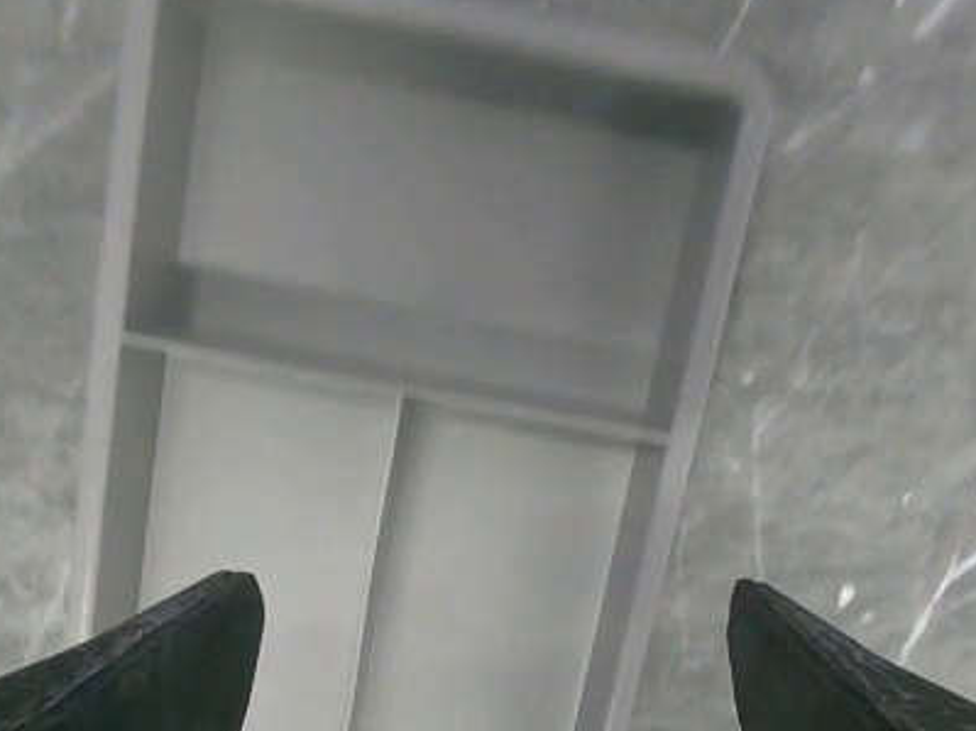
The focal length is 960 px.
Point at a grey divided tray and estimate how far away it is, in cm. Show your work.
Pixel: (421, 233)
Opposite edges: (89, 399), (673, 524)
Size in the image = √((673 - 89)² + (524 - 399)²) = 597 px
True size ≈ 14.3 cm
Distance = focal length · true size / size in the image = 960 · 14.3 / 597 = 23.0 cm
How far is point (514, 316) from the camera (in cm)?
25.8
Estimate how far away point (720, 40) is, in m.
0.245
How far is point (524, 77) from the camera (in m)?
0.244
